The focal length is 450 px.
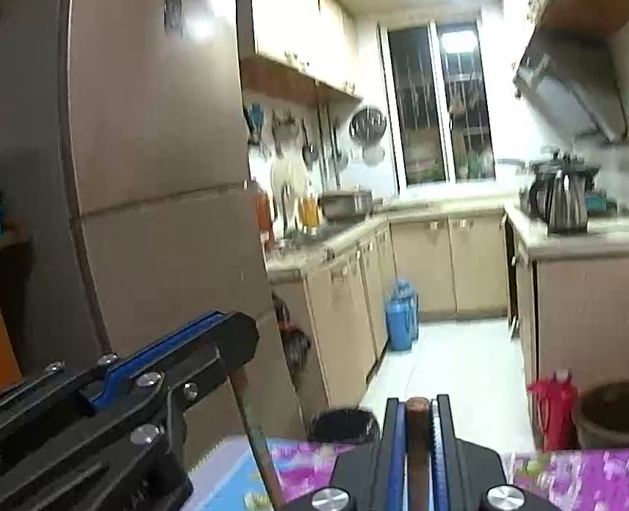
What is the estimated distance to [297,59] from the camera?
83.24 inches

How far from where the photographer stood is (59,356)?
84.7 centimetres

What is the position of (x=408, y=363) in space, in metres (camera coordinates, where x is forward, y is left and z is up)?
(2.483, -0.532, -0.619)

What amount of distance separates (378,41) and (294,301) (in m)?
2.451

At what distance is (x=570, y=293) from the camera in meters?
1.317

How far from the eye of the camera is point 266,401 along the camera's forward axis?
1167 millimetres

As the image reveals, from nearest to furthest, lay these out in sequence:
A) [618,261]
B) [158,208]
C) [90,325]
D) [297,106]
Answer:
[90,325] → [158,208] → [618,261] → [297,106]

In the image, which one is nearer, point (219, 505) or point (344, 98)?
point (219, 505)

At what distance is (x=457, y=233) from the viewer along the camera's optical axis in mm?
2828

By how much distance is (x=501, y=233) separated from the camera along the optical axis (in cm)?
269.2

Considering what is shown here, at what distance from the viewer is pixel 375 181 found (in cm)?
337.5

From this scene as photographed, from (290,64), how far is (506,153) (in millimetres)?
1880

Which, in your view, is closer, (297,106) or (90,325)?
(90,325)

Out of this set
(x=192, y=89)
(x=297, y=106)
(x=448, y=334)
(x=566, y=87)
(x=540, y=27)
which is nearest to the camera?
(x=192, y=89)

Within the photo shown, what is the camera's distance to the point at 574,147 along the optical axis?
7.706ft

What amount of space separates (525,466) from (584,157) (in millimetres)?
2357

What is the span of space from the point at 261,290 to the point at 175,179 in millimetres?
414

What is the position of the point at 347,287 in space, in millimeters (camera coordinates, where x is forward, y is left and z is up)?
(2079, -154, -147)

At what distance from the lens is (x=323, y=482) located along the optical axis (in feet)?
1.690

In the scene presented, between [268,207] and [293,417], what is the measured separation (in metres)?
1.346

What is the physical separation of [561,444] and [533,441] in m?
0.228

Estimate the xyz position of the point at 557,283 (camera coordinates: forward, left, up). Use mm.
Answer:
(1325, -791, -80)

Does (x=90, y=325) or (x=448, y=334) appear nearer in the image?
(x=90, y=325)
